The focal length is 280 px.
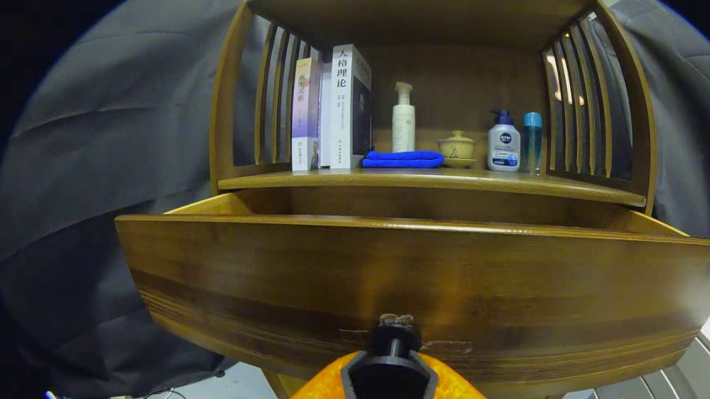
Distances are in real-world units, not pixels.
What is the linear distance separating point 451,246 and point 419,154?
351mm

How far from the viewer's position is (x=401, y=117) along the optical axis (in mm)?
490

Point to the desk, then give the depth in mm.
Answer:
(431, 180), 263 mm

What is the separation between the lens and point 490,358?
0.387 ft

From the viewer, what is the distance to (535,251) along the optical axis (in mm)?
106

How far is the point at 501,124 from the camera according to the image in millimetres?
446

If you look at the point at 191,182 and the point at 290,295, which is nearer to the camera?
the point at 290,295

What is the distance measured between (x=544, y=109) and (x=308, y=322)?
2.091 ft

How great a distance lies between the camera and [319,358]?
0.147 meters

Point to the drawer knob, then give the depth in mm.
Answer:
[395,336], 121 mm

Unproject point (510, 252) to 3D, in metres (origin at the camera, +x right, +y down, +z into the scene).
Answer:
(0.071, 0.026, 0.109)

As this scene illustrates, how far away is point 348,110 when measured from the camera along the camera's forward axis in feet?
1.402

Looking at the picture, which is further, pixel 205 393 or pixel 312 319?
pixel 205 393

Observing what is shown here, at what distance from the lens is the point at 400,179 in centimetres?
27.0

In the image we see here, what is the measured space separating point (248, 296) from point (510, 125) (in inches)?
20.09

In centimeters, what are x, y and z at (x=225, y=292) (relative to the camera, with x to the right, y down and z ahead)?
(-8.9, 6.6, 16.1)

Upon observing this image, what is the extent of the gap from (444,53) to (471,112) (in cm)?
18.5

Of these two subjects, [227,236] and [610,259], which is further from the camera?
[227,236]

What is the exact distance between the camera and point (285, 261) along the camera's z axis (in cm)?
14.2
